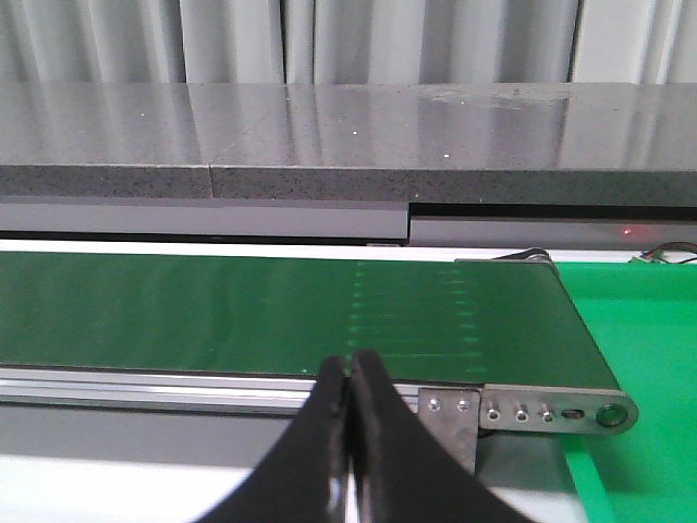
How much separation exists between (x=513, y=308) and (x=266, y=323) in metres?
0.17

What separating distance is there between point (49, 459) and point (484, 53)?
3.527 feet

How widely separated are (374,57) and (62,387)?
103.3 centimetres

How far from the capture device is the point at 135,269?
42.4 cm

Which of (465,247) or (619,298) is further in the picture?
(465,247)

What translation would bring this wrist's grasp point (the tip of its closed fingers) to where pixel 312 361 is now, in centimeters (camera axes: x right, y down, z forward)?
(-2.2, 3.4, 19.8)

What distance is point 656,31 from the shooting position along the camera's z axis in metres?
1.08

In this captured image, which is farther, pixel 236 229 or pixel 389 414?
pixel 236 229

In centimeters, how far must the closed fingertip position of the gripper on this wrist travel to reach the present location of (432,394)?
19.2

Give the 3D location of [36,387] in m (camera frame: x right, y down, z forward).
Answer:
(-0.181, 0.081, 0.317)

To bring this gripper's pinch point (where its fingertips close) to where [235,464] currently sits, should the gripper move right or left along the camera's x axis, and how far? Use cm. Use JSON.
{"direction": "left", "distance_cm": 7.1}

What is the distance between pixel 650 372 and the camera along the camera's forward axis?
0.41 m

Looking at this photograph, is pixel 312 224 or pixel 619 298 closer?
pixel 619 298

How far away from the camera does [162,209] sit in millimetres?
630

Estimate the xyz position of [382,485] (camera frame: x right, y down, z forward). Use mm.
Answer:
(5, 30, 68)

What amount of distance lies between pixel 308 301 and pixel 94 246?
0.37m

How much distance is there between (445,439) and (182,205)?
0.43 metres

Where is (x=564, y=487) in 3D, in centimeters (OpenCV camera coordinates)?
(12.8, 14.0, 31.7)

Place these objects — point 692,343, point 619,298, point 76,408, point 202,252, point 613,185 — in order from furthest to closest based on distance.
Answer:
1. point 202,252
2. point 613,185
3. point 619,298
4. point 692,343
5. point 76,408

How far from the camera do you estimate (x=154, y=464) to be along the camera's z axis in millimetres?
337

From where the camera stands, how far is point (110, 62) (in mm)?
1204

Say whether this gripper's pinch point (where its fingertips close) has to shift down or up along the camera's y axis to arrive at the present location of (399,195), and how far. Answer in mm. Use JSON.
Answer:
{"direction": "up", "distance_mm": 90}

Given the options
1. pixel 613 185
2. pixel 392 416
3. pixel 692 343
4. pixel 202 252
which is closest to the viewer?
pixel 392 416

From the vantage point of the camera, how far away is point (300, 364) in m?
0.31

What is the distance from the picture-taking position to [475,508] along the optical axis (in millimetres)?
62

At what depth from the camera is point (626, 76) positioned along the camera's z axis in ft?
3.69

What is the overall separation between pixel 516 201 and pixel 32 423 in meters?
0.48
